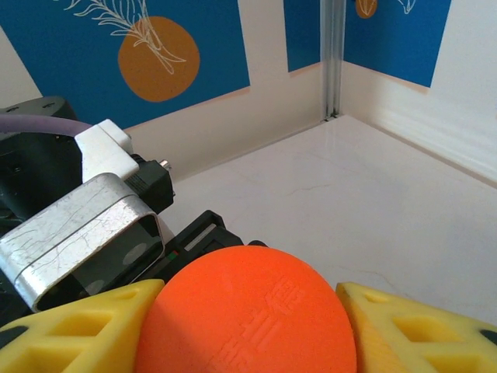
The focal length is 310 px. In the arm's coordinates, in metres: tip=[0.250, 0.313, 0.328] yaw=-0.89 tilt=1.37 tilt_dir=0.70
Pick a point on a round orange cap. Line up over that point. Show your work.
Round orange cap: at (245, 311)
Going straight down, the gripper lands at: (251, 295)
Error right in the picture ~ 0.001 m
Error up in the picture ~ -0.016 m
Picture right, in the arm's axes = (cos(yaw), sin(yaw)) = (cos(-0.89), sin(-0.89)) = (0.629, -0.777)
Picture up, in the arm's axes = (-sin(yaw), cos(yaw)) = (0.777, 0.629)
Move = error right * picture right + error up * picture up = 0.001 * (0.629, -0.777) + (-0.016) * (0.777, 0.629) = (-0.012, -0.011) m
Goal = tip + move = (0.250, 0.313) + (-0.012, -0.011) = (0.238, 0.302) m
Distance to move = sqrt((-0.012)**2 + (-0.011)**2) = 0.016 m
Lined up already (within 0.02 m)? 0.016 < 0.02, so yes
